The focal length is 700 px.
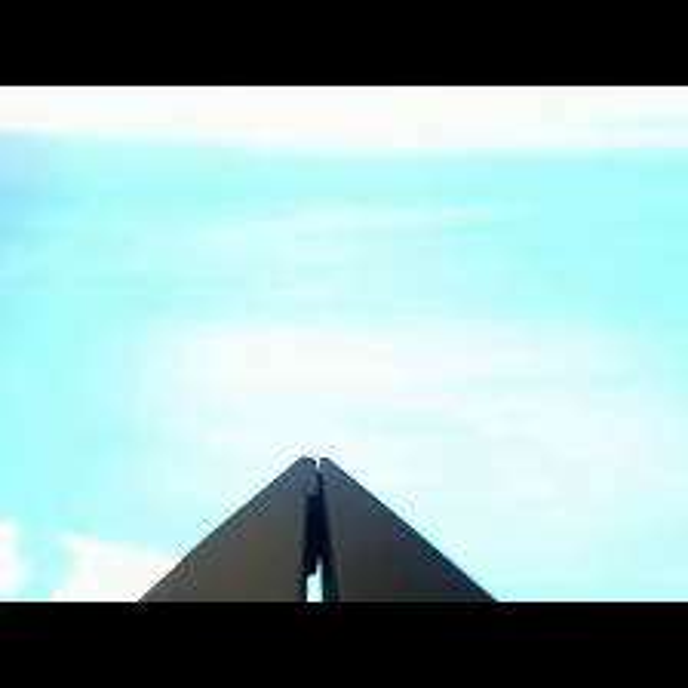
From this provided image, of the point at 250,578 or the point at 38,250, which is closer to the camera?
the point at 250,578

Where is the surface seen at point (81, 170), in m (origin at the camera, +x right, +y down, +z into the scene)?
(-0.146, -0.142, 0.472)

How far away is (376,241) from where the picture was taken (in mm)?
432

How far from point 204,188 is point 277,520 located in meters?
0.367

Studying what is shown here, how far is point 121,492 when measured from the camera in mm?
427

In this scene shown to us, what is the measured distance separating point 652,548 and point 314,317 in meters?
0.226

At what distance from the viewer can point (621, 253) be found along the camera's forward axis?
0.407m

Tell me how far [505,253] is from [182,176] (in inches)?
8.30

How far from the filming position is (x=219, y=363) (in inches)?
17.03

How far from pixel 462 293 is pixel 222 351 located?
0.149 meters

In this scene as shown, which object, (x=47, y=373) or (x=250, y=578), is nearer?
(x=250, y=578)

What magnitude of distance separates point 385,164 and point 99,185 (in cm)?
18.9

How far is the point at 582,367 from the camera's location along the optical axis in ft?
1.307

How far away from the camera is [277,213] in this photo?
1.461ft

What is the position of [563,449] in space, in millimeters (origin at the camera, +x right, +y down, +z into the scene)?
(147, 38, 391)

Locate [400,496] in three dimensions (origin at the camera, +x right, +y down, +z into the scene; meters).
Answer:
(0.058, 0.065, 0.401)

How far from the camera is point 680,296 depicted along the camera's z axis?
15.64 inches

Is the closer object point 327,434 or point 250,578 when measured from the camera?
point 250,578

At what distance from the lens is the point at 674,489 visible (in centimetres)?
37.9

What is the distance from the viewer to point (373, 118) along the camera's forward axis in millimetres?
446
